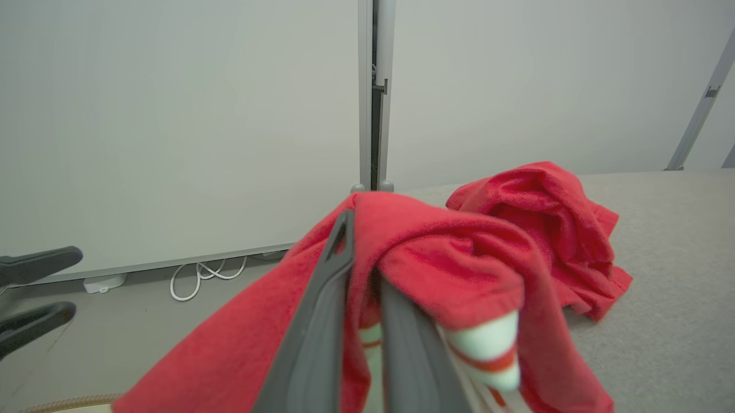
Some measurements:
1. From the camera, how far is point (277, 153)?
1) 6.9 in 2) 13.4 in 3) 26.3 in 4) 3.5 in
3
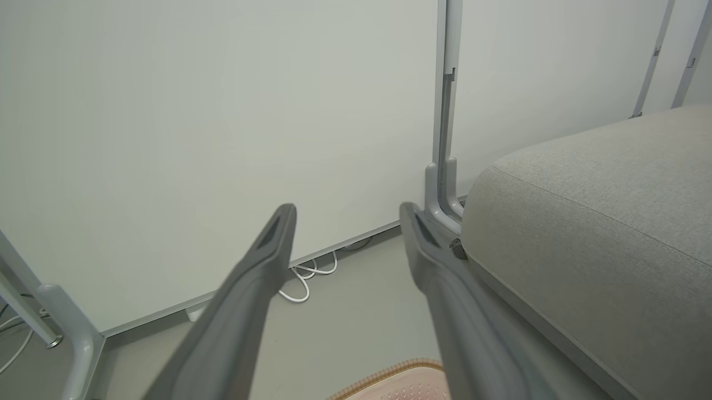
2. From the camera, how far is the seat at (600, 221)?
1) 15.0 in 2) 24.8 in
1
